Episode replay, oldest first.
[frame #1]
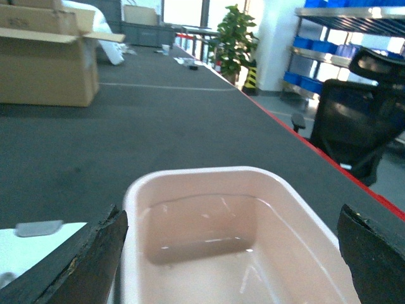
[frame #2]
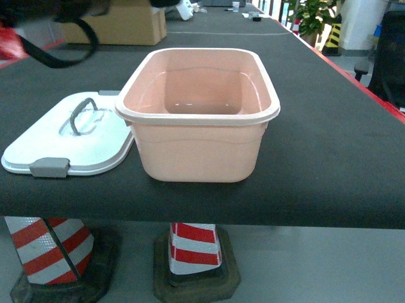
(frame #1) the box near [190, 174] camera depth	38.1 cm
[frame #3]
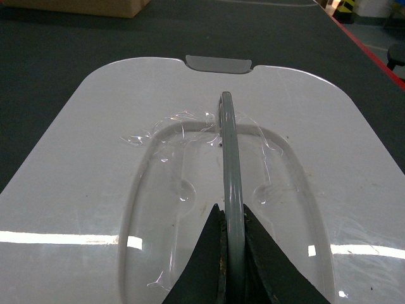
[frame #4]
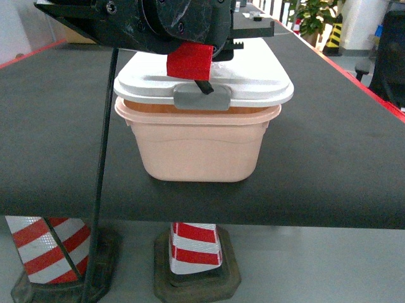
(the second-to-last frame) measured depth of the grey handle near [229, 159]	9.9 cm
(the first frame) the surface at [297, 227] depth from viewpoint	34.6 cm
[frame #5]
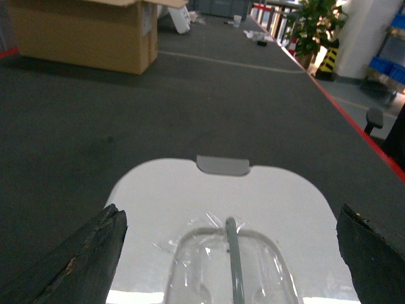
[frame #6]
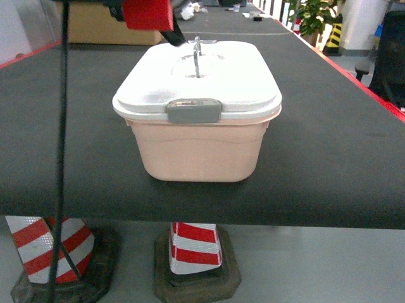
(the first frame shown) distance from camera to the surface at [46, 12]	83.1 cm
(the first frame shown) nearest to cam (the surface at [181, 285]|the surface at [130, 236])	the surface at [130, 236]
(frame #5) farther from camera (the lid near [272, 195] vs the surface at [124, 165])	the surface at [124, 165]
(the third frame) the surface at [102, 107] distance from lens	18.3 cm
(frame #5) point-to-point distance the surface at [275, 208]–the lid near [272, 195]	1.7 cm
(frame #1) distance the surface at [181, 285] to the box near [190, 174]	16.5 cm
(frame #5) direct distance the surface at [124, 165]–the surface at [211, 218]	36.2 cm
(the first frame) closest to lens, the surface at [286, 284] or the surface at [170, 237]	the surface at [286, 284]
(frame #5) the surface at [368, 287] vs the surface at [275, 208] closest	the surface at [368, 287]
